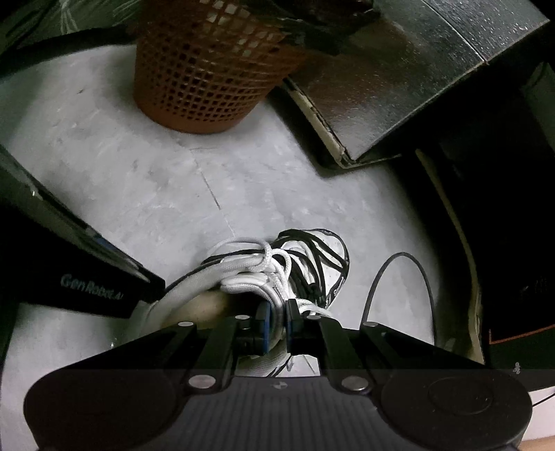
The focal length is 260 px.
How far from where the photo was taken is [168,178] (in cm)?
28.3

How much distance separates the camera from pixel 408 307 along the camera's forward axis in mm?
443

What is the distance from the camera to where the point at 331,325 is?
9.3 cm

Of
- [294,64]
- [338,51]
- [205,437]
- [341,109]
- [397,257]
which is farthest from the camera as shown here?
[397,257]

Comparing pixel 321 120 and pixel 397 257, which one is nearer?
pixel 321 120

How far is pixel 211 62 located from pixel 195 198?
15.9 centimetres

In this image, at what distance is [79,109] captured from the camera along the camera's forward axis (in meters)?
0.237

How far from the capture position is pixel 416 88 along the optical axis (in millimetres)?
252

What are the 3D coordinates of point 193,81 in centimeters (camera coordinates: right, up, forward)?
(-9.1, 17.9, 22.8)

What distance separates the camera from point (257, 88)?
267 mm

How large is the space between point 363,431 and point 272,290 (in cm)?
11.6

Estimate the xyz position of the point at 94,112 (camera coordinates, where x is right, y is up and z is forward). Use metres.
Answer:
(-0.248, 0.180, 0.249)

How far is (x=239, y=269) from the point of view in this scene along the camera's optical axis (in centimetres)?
15.6

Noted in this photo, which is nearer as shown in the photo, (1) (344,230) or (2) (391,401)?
(2) (391,401)

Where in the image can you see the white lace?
(267, 255)

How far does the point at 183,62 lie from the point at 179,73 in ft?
0.075

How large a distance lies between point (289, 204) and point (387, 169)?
1.196ft

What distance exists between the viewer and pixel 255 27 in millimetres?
168
